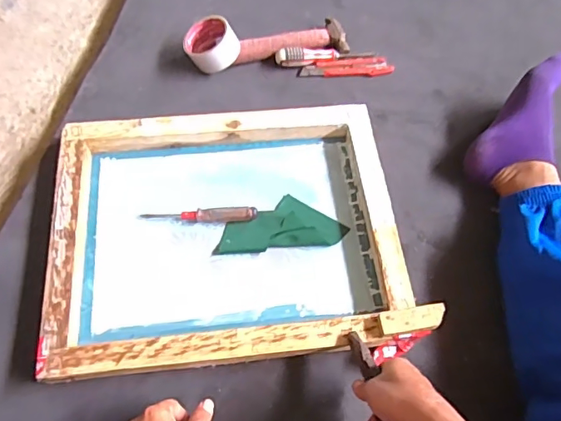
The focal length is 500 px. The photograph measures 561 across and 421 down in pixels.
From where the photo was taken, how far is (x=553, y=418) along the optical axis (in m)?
0.536

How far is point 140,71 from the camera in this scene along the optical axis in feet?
2.720

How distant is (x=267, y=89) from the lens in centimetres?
83.9

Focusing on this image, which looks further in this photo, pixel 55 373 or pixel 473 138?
pixel 473 138

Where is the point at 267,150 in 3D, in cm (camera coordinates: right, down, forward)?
(-2.0, -9.5, 78.2)

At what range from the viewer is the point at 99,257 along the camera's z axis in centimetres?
69.3

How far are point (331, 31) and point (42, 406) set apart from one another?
2.340ft

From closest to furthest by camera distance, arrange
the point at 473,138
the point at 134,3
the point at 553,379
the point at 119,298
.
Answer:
the point at 553,379 < the point at 119,298 < the point at 473,138 < the point at 134,3

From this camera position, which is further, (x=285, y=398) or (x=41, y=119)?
(x=41, y=119)

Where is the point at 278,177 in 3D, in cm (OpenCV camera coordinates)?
(-0.3, -5.0, 75.7)

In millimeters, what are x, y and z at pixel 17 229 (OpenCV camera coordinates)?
(-372, 27, 702)

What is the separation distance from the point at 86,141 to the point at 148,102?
0.124 m

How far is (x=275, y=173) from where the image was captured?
760 millimetres

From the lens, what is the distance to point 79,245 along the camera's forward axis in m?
0.697

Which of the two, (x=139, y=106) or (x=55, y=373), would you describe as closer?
(x=55, y=373)

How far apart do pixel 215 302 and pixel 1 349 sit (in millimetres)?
274

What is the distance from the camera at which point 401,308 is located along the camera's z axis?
634 mm

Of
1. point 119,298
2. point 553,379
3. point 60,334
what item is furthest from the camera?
point 119,298

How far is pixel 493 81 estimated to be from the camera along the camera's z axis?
82.7 centimetres

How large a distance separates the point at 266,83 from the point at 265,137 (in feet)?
0.395

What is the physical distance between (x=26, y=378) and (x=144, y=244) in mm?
222

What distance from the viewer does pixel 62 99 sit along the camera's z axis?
842mm

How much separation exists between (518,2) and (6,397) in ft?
3.392
